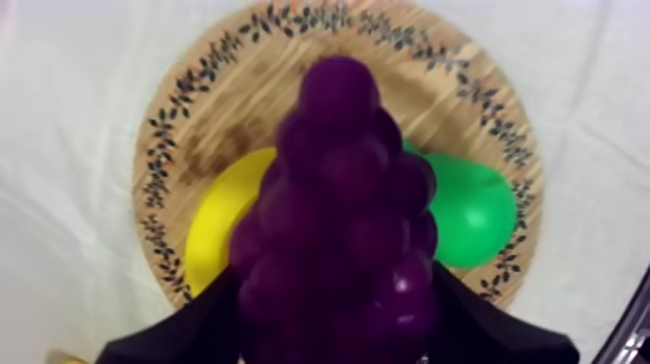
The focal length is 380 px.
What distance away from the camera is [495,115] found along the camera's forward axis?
24.1cm

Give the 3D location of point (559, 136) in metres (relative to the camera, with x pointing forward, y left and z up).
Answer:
(0.246, -0.181, 0.037)

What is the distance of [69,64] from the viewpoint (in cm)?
28.2

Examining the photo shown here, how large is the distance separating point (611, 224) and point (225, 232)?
0.318m

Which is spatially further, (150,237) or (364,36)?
(150,237)

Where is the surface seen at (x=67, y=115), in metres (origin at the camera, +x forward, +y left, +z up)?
(0.294, 0.248, 0.067)

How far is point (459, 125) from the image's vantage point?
9.82 inches

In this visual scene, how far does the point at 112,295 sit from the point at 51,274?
0.319ft

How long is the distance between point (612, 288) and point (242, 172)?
0.341 m

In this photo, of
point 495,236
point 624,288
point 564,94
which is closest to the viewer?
point 495,236

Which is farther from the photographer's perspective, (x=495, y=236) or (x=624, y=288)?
(x=624, y=288)

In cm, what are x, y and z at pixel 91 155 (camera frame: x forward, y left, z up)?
(29.8, 21.7, 2.8)

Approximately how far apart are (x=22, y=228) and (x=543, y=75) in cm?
54.4

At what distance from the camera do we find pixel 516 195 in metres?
0.250

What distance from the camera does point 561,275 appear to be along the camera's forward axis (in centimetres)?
26.8

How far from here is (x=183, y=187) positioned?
0.286 m

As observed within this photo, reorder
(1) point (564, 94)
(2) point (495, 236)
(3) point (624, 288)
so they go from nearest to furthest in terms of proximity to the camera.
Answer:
(2) point (495, 236), (1) point (564, 94), (3) point (624, 288)

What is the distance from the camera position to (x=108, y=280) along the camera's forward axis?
0.326 m

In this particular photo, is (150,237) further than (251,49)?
Yes

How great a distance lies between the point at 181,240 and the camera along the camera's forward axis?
29.5 centimetres

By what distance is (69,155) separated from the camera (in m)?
0.302

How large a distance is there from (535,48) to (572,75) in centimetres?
3.8

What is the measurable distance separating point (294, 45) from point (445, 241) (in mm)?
165
